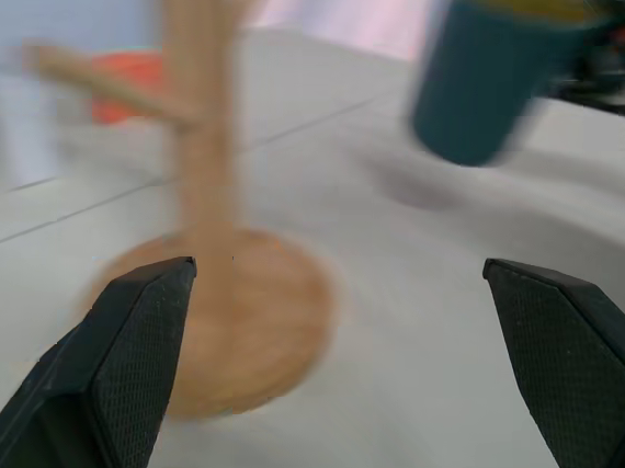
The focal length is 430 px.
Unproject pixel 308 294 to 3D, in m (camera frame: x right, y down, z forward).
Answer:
(-0.002, 0.033, 0.237)

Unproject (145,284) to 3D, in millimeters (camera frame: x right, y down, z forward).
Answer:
(-29, 9, 75)

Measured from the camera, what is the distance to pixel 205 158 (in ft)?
0.545

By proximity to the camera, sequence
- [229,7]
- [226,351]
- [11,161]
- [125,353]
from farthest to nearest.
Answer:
[11,161] > [226,351] > [229,7] > [125,353]

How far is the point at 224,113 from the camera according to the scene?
163 mm

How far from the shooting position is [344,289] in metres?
0.256

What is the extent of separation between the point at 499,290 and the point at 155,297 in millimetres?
73

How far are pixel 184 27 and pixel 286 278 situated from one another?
0.465 ft

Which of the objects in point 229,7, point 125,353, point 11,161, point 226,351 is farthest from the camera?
point 11,161

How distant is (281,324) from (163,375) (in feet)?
0.459

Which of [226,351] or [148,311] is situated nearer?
[148,311]

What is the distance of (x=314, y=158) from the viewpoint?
15.51 inches

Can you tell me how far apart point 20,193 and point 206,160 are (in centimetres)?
22.7

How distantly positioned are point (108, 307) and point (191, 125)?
0.103m

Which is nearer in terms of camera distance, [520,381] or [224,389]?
[520,381]

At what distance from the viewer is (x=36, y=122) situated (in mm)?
299

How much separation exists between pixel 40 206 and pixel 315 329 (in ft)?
0.726

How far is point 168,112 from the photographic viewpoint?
150mm

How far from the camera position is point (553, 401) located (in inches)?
2.94

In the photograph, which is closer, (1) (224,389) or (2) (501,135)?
(1) (224,389)

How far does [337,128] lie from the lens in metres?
0.455

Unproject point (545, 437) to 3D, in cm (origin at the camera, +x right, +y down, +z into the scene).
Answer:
(4.2, 3.7, 7.7)

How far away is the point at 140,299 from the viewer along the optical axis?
0.072 meters
